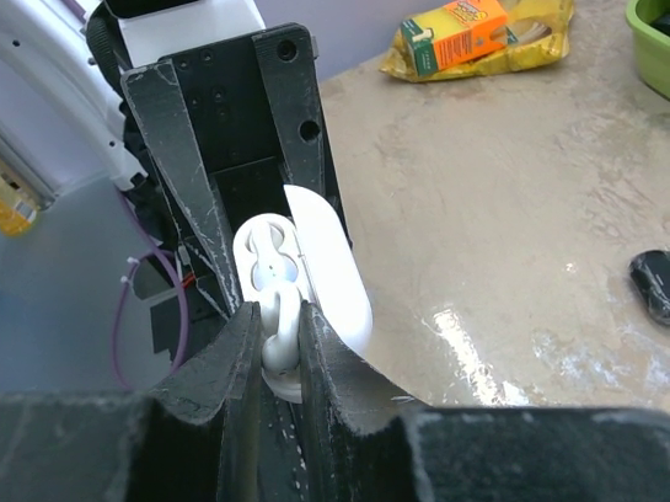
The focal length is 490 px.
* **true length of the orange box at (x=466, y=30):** 12.1 cm.
